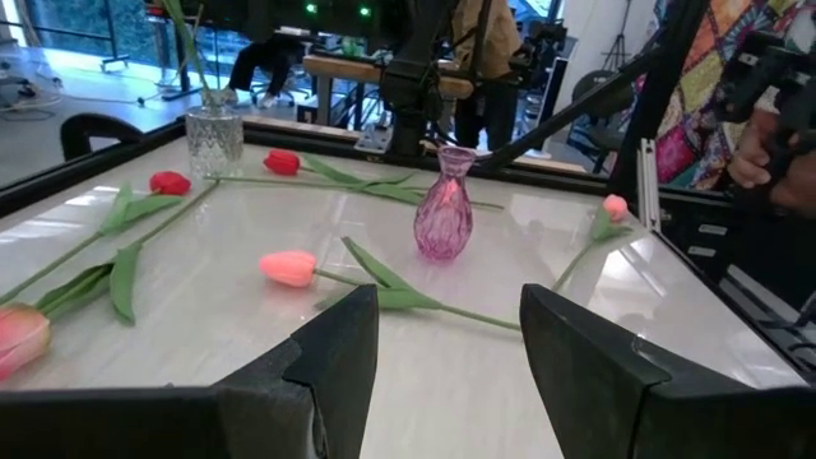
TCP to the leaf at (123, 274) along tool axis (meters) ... 0.191
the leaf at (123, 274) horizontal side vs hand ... left
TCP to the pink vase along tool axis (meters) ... 0.287
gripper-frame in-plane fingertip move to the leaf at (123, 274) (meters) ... left: 0.236 and down: 0.084
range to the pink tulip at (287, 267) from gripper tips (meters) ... 0.256
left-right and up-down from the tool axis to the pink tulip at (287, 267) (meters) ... left: 0.113 and down: 0.086
